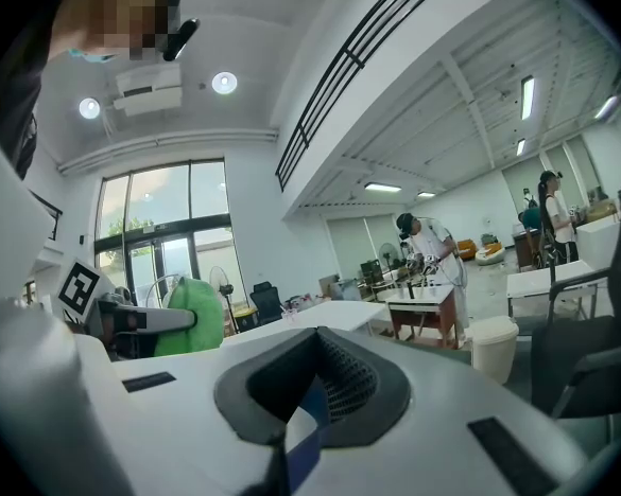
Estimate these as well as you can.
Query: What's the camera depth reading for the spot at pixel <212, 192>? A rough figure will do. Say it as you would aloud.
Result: Three hundred sixty-two centimetres.
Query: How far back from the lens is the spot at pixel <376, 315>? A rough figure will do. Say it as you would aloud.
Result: Seventy-three centimetres.
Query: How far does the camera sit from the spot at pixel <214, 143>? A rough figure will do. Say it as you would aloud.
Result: Three hundred fifty-three centimetres.
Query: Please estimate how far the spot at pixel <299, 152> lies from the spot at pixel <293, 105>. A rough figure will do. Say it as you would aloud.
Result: One hundred thirty-two centimetres.
